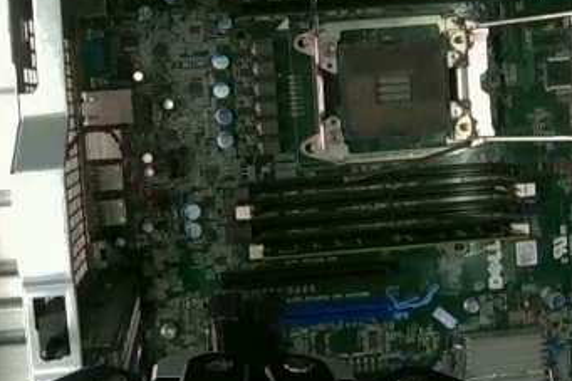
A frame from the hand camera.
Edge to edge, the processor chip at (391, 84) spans 0.06 m.
